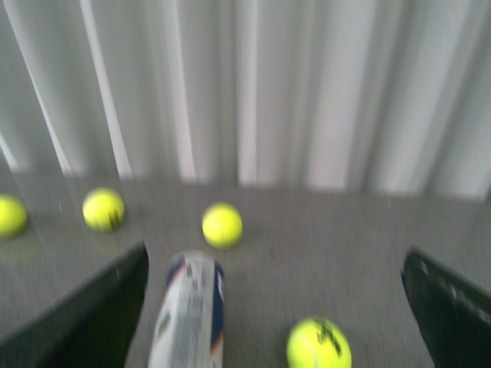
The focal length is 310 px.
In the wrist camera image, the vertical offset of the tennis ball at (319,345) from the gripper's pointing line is 221 mm down.
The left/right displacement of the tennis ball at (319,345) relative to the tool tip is 66 mm right.
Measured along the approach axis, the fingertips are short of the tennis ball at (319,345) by 110 mm.
